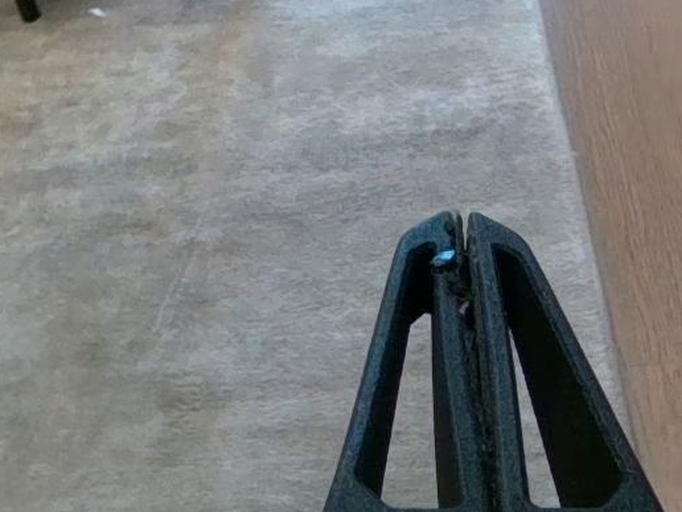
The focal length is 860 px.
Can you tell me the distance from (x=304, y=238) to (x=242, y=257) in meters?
0.074

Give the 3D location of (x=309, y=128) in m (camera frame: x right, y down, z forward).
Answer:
(-0.041, -0.161, 1.097)

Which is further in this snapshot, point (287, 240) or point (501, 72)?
point (501, 72)

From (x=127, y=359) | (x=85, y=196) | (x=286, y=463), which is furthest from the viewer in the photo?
(x=85, y=196)

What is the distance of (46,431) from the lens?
858mm

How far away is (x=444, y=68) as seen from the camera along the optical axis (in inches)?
45.07

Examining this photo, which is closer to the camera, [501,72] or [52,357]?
[52,357]

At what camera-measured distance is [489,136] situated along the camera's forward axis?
1.054 meters

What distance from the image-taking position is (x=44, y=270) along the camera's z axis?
0.992 m

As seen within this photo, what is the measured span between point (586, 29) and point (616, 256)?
403mm

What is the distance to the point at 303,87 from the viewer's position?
114.6 centimetres

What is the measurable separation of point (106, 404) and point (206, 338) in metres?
0.122

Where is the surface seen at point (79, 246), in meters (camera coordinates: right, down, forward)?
(-0.308, -0.009, 1.009)

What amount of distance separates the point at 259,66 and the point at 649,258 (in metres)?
0.588

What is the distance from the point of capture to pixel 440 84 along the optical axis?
1127mm

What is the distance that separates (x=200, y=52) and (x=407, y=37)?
11.56 inches

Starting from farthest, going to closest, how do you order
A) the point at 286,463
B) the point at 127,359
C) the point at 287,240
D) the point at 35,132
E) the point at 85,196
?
the point at 35,132 → the point at 85,196 → the point at 287,240 → the point at 127,359 → the point at 286,463

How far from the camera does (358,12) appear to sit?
124.1 cm

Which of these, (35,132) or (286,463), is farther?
(35,132)

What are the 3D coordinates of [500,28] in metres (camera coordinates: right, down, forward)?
(0.222, -0.317, 1.185)

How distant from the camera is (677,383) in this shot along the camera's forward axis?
0.815 metres

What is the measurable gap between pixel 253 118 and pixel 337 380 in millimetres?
418

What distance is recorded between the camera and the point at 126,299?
954 millimetres
